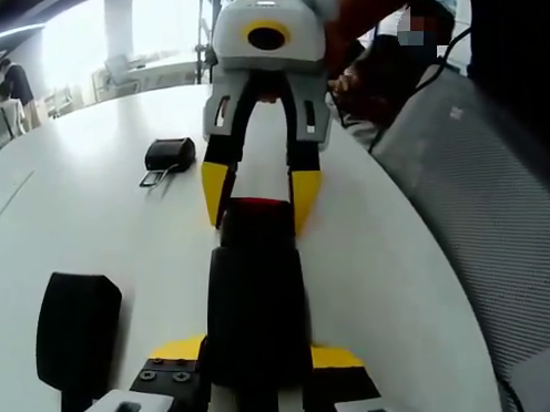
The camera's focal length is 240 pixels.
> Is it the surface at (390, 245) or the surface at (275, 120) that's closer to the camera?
the surface at (390, 245)
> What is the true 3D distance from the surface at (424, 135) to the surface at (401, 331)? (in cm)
23.4 cm
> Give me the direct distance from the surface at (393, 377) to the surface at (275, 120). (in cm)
37.8 cm
